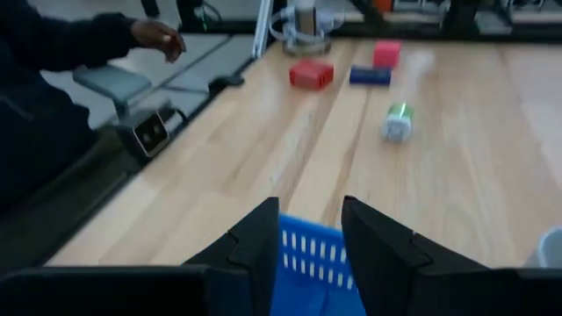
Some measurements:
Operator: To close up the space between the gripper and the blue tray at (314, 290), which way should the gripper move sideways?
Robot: Right.
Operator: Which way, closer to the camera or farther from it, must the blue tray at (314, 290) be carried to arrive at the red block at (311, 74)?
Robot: Farther.
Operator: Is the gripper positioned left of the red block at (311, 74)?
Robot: Yes.
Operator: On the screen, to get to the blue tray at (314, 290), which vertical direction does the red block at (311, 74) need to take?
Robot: Down.
